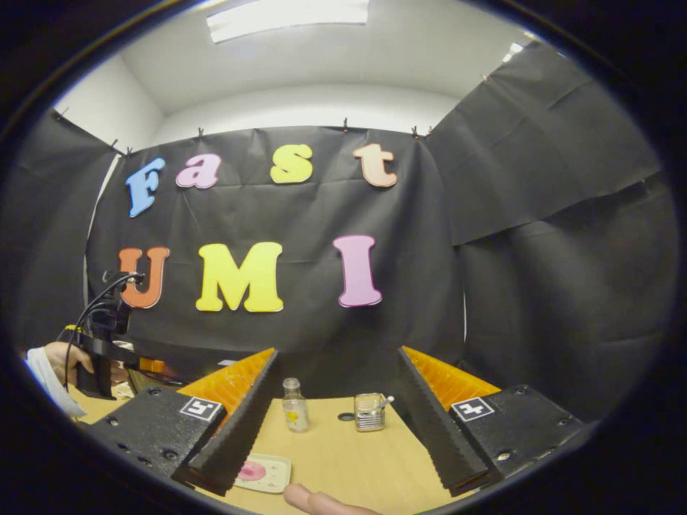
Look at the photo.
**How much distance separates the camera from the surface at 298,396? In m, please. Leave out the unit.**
0.449

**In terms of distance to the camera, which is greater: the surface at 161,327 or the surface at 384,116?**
surface at 384,116

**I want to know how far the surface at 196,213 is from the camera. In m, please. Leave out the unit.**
0.855

